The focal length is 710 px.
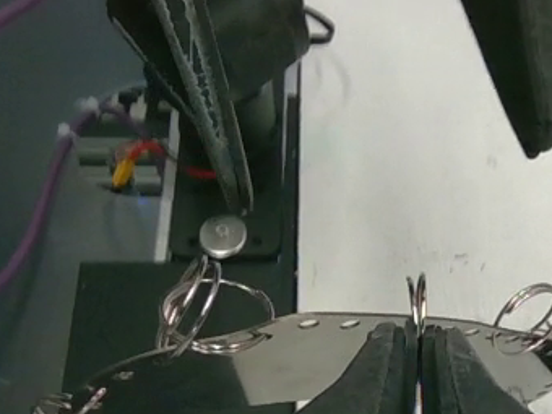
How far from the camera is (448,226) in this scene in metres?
0.47

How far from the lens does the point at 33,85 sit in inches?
21.99

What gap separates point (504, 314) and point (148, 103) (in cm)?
29.3

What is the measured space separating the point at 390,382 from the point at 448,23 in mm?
510

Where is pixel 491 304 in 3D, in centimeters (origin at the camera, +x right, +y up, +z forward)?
(14.0, -6.3, 44.1)

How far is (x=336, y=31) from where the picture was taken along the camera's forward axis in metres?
0.57

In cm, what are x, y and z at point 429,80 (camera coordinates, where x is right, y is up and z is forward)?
(11.9, 9.8, 54.0)

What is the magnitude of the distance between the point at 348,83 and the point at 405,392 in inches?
17.50

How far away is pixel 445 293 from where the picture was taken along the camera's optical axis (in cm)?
44.8

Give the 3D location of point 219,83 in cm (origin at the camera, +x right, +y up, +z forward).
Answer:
(-1.0, 2.4, 14.4)

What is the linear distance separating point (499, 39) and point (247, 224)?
1.093 feet

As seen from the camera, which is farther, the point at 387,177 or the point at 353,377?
the point at 387,177

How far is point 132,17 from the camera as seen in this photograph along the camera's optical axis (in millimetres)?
183

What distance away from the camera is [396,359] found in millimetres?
123

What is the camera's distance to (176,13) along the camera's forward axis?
0.14m

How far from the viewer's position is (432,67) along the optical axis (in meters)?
0.55

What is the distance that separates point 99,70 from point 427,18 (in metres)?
0.26

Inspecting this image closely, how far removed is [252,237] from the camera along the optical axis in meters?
0.47

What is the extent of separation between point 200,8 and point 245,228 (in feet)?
1.11
